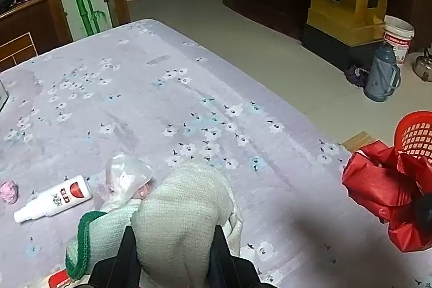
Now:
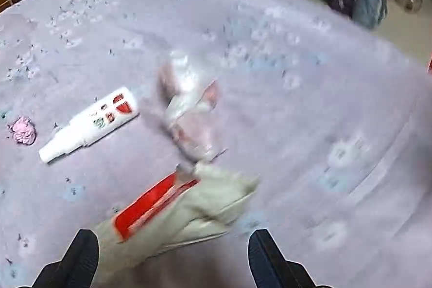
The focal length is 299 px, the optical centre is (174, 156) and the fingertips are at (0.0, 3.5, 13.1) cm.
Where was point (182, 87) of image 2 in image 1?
[116, 188]
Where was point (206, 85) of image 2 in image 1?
[139, 186]
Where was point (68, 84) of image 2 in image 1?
[49, 158]
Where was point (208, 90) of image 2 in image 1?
[141, 189]
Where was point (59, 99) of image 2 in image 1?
[40, 170]
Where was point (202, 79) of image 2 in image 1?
[135, 181]
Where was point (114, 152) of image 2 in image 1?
[66, 226]
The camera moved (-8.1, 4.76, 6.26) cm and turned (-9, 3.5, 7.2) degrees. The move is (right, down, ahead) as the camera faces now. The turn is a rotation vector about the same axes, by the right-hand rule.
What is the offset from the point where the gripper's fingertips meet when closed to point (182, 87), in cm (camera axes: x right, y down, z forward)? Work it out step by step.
Same point in image 1: (116, 188)
Lens distortion: small
Without the rotation = (116, 188) rotated by (9, -3.5, -7.2) degrees = (99, 149)
Shift in x = 99 − 182 = -83 px
Pixels from centre = 99 − 174 = -75 px
Depth = (focal length × move right − pixels from centre × move ahead) / shift = (299 × (-8.1) − (-75) × 6.26) / (-83) = (-2421.9 − (-469.5)) / (-83) = -1952.4 / (-83) = 23.5 cm
Right of the camera = (x − centre x) × depth / focal length = (182 − 174) × 23.5 / 299 = 0.6 cm
Down from the camera = (y − centre y) × depth / focal length = (87 − 156) × 23.5 / 299 = -5.4 cm
Offset = (right, down, depth) − fingertips = (0.6, -5.4, 23.5) − (0.0, 3.5, 13.1) = (0.6, -8.9, 10.4) cm
Between the fingers? no
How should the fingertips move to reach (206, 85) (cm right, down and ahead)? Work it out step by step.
Same point in image 1: (139, 186)
Lens distortion: small
Without the rotation = (139, 186) rotated by (9, -3.5, -7.2) degrees = (122, 144)
Shift in x = 122 − 206 = -84 px
Pixels from centre = 122 − 174 = -52 px
Depth = (focal length × move right − pixels from centre × move ahead) / shift = (299 × (-8.1) − (-52) × 6.26) / (-84) = (-2421.9 − (-325.52)) / (-84) = -2096.38 / (-84) = 25.0 cm
Right of the camera = (x − centre x) × depth / focal length = (206 − 174) × 25.0 / 299 = 2.7 cm
Down from the camera = (y − centre y) × depth / focal length = (85 − 156) × 25.0 / 299 = -5.9 cm
Offset = (right, down, depth) − fingertips = (2.7, -5.9, 25.0) − (0.0, 3.5, 13.1) = (2.7, -9.4, 11.9) cm
Between the fingers? no
